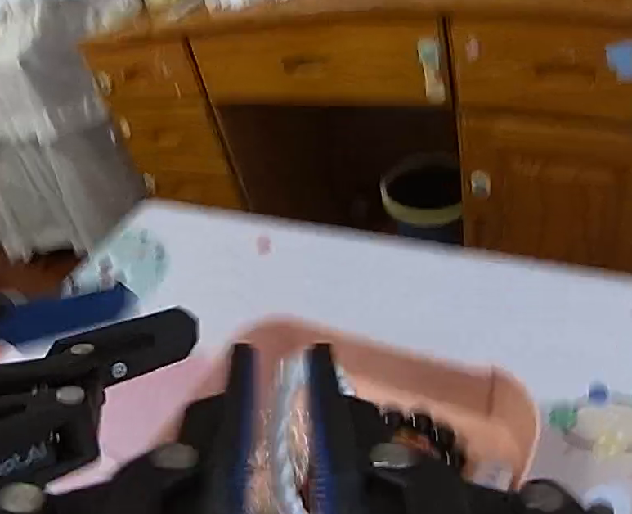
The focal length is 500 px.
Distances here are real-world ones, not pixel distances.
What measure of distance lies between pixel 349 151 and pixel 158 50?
2.110 feet

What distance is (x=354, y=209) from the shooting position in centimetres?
153.7

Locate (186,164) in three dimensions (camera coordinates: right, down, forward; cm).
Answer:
(-30.2, -21.6, 112.6)

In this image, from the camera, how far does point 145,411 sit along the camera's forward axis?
0.317 metres

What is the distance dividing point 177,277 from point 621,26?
2.007 feet

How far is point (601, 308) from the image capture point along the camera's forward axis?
11.49 inches

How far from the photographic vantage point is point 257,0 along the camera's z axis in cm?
80.0

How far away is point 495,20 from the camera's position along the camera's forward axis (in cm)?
59.6

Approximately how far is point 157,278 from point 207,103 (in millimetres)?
646

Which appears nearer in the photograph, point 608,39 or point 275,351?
point 275,351

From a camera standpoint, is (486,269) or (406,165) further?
(406,165)

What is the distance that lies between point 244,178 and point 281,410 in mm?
1030

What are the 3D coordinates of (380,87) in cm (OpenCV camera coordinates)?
(10.6, -26.7, 76.3)

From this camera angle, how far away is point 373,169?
141.7cm

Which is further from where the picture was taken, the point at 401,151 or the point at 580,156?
the point at 401,151

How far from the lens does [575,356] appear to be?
0.274 metres

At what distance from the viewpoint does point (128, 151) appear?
1291mm

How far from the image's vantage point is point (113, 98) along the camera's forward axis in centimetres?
107.3

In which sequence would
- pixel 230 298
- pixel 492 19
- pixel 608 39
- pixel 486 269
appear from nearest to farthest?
pixel 486 269, pixel 230 298, pixel 608 39, pixel 492 19

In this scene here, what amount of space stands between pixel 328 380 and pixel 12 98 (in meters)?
1.362

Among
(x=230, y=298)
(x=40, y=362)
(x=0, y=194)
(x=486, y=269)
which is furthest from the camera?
(x=0, y=194)

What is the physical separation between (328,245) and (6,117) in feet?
4.050

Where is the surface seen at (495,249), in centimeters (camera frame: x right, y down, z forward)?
(33.0, -1.1, 88.0)
